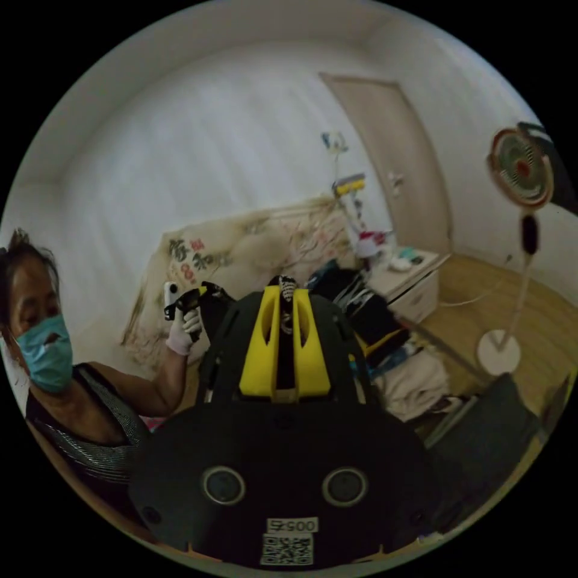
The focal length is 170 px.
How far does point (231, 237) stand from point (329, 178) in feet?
2.850

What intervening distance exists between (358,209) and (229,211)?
101.6 cm

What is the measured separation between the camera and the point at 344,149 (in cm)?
106.6

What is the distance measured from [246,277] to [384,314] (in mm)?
865

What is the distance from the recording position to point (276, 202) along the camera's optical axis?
42.37 inches

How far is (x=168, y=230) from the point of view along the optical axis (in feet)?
3.046

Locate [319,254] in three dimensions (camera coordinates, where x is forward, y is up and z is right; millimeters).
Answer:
(1194, 285, 215)

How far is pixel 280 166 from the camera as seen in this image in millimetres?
1011

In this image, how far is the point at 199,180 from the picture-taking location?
896 mm

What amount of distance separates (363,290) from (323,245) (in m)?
0.590

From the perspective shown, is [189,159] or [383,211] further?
[383,211]

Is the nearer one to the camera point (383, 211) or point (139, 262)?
point (139, 262)

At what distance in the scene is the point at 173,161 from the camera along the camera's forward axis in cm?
79.3

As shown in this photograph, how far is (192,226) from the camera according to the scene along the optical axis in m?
0.949

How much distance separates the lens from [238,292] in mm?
1126

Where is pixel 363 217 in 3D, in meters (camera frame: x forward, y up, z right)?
(1.261, 0.645, 0.621)

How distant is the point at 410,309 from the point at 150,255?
202.0 centimetres

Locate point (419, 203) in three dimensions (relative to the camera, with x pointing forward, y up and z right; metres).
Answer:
(1.317, 0.948, 1.372)

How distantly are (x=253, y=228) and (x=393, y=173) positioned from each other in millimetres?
1430

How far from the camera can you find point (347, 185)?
3.806 ft
